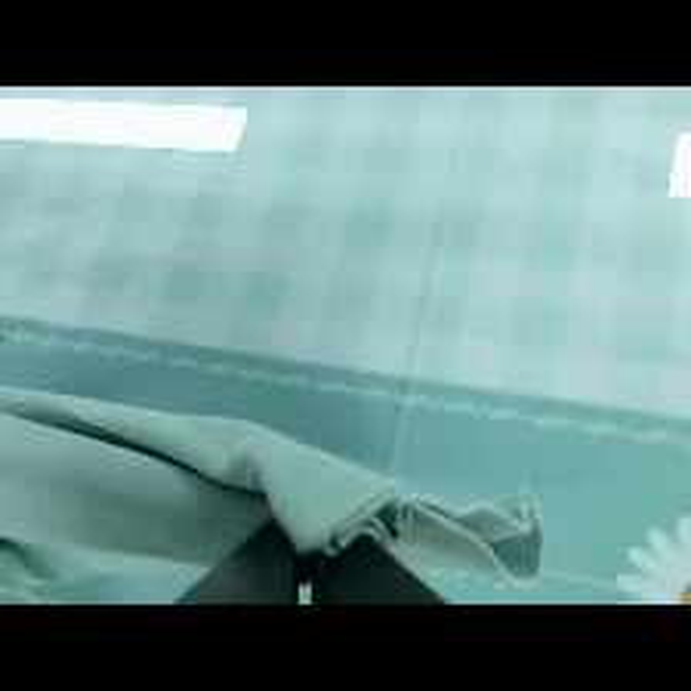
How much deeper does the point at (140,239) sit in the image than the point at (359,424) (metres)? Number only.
0.115
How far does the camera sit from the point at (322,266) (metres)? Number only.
0.641
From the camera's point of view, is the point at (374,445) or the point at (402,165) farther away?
point at (402,165)
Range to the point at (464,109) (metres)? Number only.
0.662
